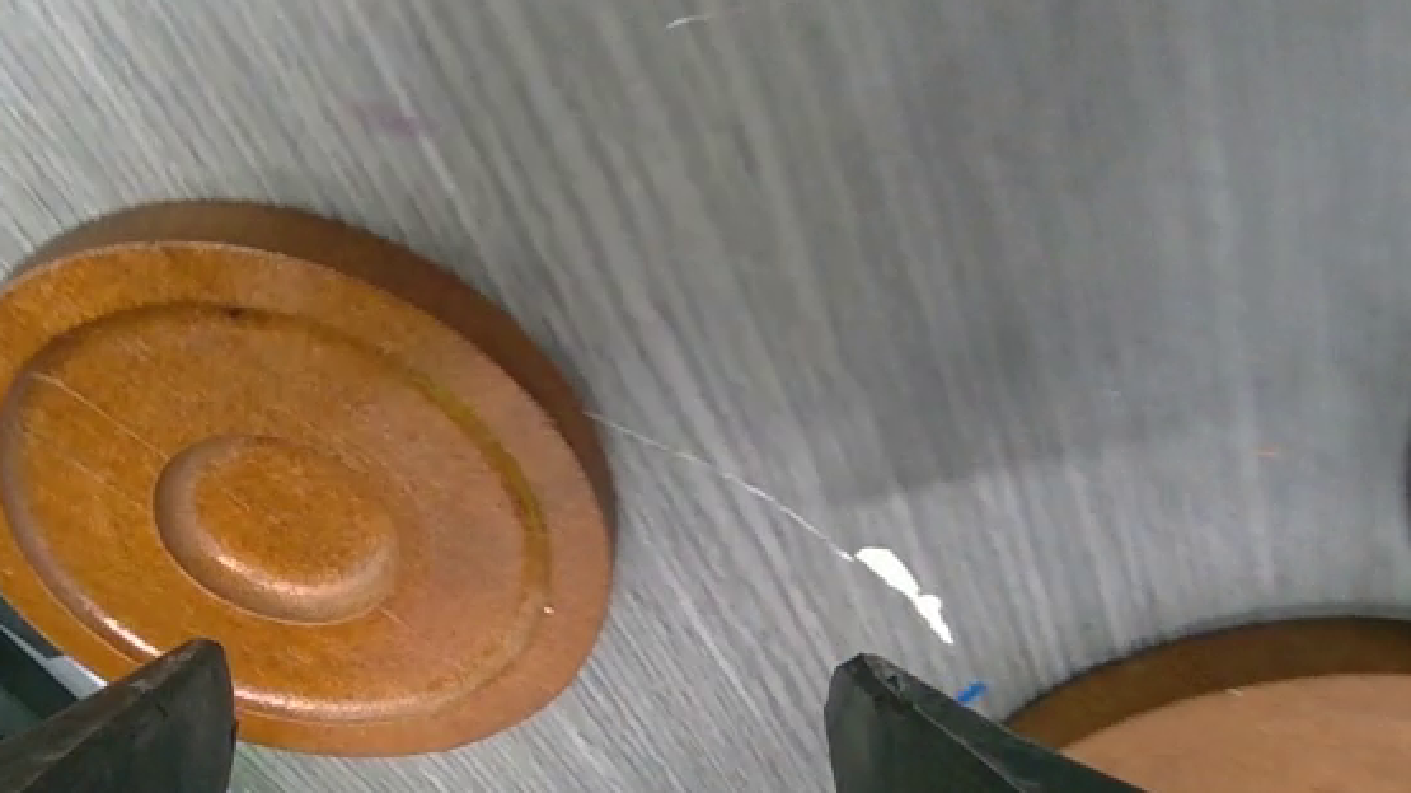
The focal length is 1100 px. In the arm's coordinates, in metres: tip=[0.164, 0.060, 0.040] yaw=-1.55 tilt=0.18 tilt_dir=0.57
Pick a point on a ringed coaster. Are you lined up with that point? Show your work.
Ringed coaster: pixel (265, 446)
Spot straight below the gripper: (545, 542)
Gap right in the image: about -0.044 m
Gap up in the image: about 0.011 m
Image right, in the arm's axes = (cos(yaw), sin(yaw)) = (cos(-1.55), sin(-1.55)) = (0.021, -1.000)
Image up, in the arm's axes = (-sin(yaw), cos(yaw)) = (1.000, 0.021)
Move = gap right * image right + gap up * image up = -0.044 * (0.021, -1.000) + 0.011 * (1.000, 0.021) = (0.010, 0.044) m
New position = tip + move = (0.164, 0.060) + (0.010, 0.044) = (0.174, 0.104) m
Length of the move = sqrt(0.010^2 + 0.044^2) = 0.045 m
Lined up (within 0.02 m)? 0.045 >= 0.02, so no
